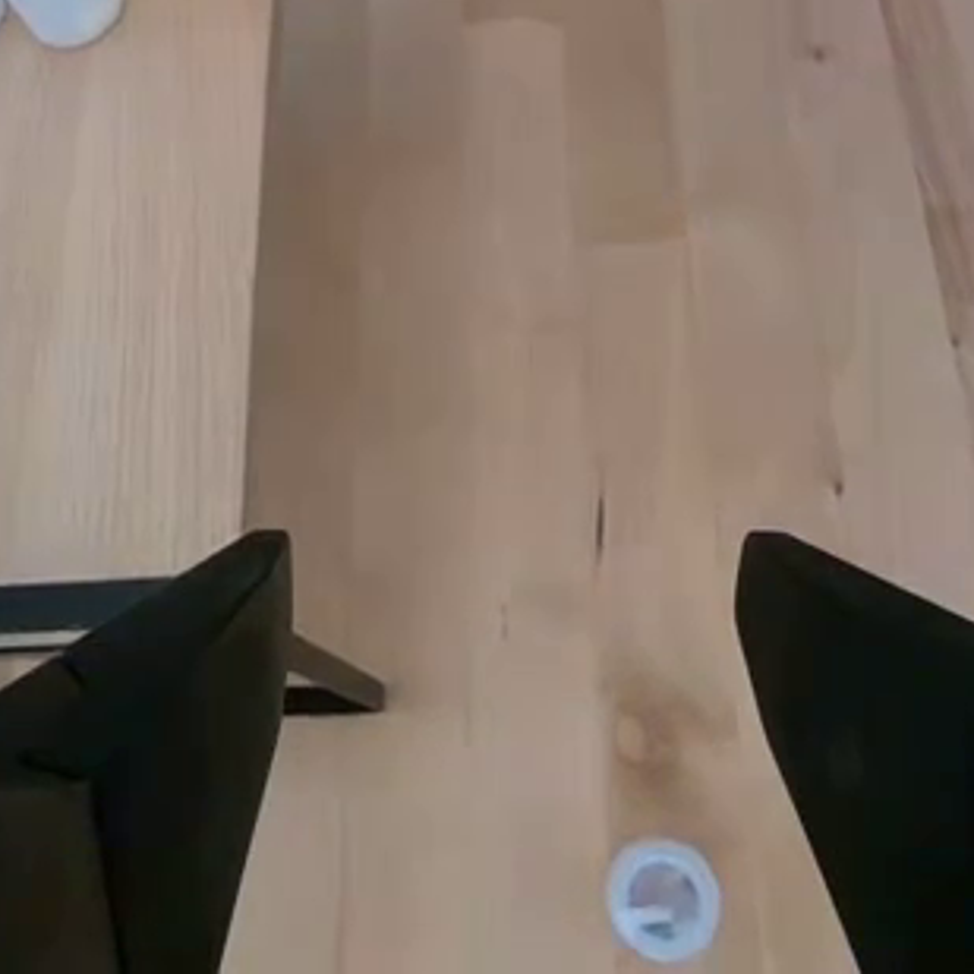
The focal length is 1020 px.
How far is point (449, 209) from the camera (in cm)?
45.2
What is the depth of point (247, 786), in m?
0.092
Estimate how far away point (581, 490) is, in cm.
39.2
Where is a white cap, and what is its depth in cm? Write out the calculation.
Location: (666, 906)
Opposite edges: (609, 901), (720, 901)
Apparent size = 720 - 609 = 111 px
True size ≈ 3.5 cm
Distance from the camera = focal length · true size / apparent size = 1020 · 3.5 / 111 = 32.2 cm
